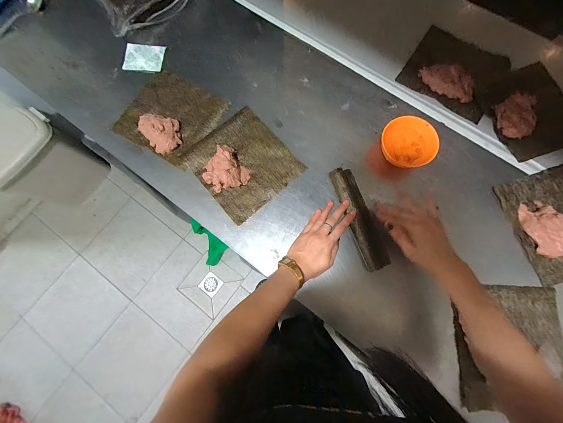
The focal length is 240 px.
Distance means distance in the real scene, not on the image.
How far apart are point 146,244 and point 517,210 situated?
4.786 feet

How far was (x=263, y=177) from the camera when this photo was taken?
0.499 metres

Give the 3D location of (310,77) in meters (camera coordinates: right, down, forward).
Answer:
(0.067, -0.305, 0.548)

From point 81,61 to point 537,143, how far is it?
3.378 feet

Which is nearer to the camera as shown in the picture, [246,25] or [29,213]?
[246,25]

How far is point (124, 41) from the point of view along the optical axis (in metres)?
0.561

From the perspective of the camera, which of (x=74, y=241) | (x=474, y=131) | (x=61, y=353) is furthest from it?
(x=74, y=241)

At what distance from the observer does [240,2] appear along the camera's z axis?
60.2cm

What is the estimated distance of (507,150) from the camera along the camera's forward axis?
19.87 inches

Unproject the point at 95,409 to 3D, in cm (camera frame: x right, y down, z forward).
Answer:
(-92.2, 98.2, 119.8)

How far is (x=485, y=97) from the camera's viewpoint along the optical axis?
20.67 inches

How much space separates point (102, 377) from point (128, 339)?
19.6 centimetres

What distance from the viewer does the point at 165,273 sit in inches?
49.28

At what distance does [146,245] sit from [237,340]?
1227 mm

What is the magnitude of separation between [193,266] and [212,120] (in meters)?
0.930

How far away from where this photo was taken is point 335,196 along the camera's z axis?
1.599 ft

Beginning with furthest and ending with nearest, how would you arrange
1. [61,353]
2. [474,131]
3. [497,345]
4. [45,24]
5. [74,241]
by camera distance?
[74,241] > [61,353] > [45,24] > [474,131] > [497,345]

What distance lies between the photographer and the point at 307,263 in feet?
1.391

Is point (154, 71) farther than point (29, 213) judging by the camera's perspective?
No

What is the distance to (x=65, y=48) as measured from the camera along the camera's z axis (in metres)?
0.570

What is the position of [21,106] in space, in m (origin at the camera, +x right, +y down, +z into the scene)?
(-0.996, -0.400, 0.922)

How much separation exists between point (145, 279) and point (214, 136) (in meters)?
1.051

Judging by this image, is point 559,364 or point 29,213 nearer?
point 559,364
